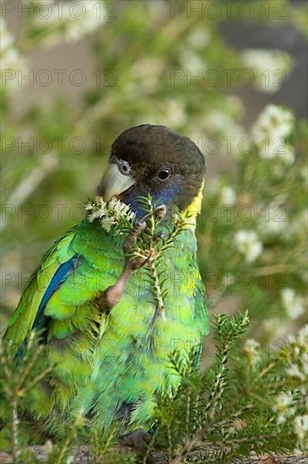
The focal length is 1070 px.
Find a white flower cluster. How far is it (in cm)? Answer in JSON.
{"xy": [274, 133], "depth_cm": 59.0}
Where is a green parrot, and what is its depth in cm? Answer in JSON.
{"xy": [119, 294], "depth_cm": 47.2}
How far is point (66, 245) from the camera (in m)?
0.519
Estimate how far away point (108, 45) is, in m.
0.771
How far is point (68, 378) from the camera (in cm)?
48.6
